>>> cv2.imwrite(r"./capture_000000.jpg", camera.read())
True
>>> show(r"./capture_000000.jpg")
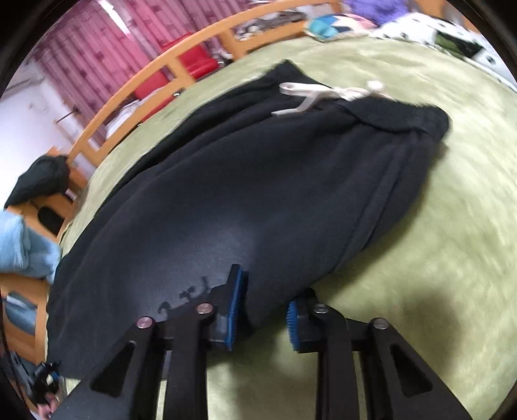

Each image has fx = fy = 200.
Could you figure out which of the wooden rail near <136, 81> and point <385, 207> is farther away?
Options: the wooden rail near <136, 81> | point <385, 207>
the wooden rail near <136, 81>
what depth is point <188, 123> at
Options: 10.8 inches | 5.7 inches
10.8 inches
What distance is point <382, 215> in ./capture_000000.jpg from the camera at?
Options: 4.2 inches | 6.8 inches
4.2 inches
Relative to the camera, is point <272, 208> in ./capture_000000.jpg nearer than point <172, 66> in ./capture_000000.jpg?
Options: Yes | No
Yes
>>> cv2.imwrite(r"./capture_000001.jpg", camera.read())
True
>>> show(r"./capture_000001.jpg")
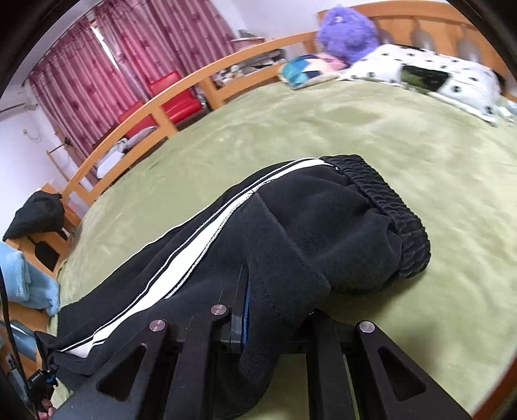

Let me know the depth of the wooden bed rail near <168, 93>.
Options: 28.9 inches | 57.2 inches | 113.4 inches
28.9 inches
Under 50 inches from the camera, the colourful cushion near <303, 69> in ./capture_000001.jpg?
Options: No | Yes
Yes
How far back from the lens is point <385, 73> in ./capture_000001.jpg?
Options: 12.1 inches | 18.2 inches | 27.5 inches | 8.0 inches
18.2 inches
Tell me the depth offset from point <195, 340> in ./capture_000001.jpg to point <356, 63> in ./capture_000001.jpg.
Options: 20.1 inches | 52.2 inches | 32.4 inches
20.1 inches
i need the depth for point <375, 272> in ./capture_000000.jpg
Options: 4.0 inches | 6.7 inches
4.0 inches
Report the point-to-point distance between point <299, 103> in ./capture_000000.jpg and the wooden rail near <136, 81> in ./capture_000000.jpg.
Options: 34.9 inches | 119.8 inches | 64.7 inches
34.9 inches
